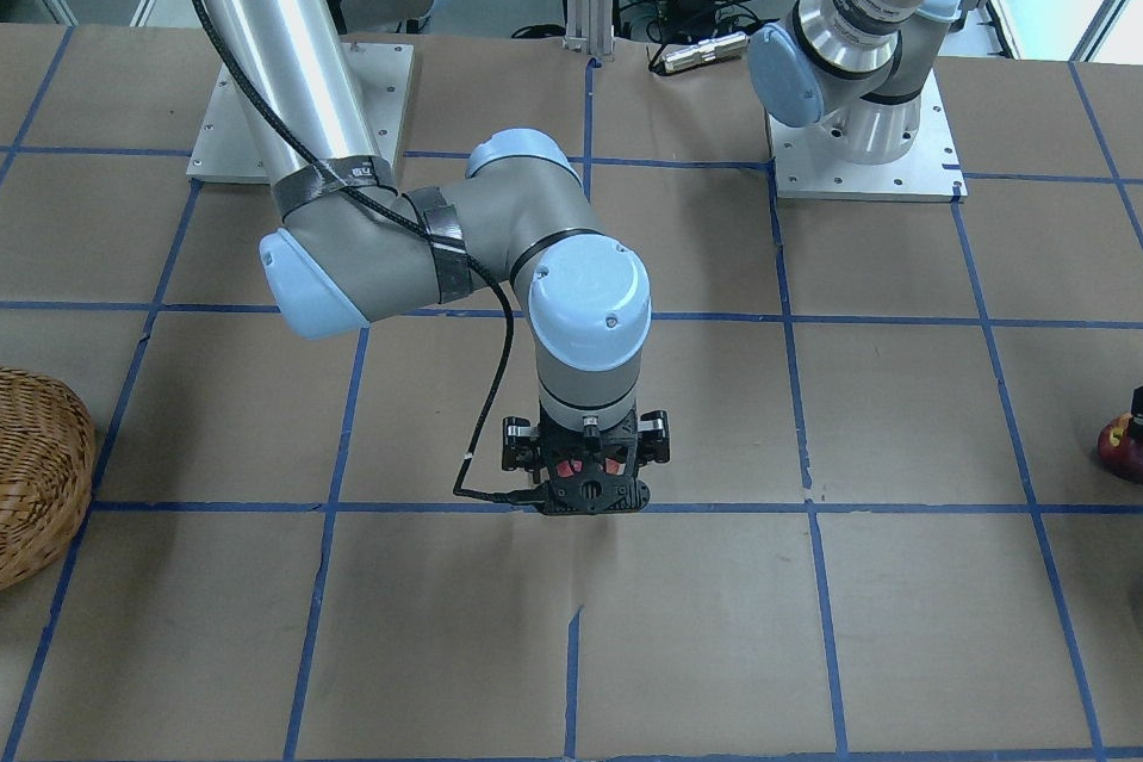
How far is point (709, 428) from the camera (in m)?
0.904
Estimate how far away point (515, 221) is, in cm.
56.1
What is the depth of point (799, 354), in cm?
95.4
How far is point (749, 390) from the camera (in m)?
0.932
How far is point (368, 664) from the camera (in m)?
0.768
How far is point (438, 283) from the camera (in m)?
0.562
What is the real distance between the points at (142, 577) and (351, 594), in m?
0.200
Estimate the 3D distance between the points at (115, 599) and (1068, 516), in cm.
95.3
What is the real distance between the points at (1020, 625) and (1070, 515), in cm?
13.8
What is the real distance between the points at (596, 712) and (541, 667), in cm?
6.5
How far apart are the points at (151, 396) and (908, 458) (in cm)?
82.1
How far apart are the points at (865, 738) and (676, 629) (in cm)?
19.6
